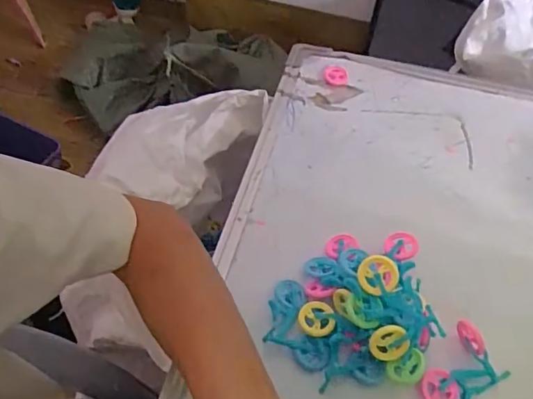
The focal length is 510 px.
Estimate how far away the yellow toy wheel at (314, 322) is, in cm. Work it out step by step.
Edge pixels: (297, 320), (335, 320)
Actual size ≈ 3.0 cm
Apparent size = 335 - 297 = 38 px
Distance = focal length · actual size / apparent size = 510 · 3.0 / 38 = 40.3 cm
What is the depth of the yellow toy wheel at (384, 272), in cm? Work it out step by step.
Edge pixels: (356, 275), (399, 275)
Actual size ≈ 3.2 cm
Apparent size = 399 - 356 = 43 px
Distance = focal length · actual size / apparent size = 510 · 3.2 / 43 = 38.0 cm
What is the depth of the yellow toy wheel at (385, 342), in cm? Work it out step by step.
Edge pixels: (368, 343), (409, 343)
Actual size ≈ 3.1 cm
Apparent size = 409 - 368 = 41 px
Distance = focal length · actual size / apparent size = 510 · 3.1 / 41 = 38.6 cm
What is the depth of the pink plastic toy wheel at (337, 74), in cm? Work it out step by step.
Edge pixels: (322, 75), (347, 75)
Actual size ≈ 3.1 cm
Apparent size = 347 - 322 = 25 px
Distance = focal length · actual size / apparent size = 510 · 3.1 / 25 = 63.2 cm
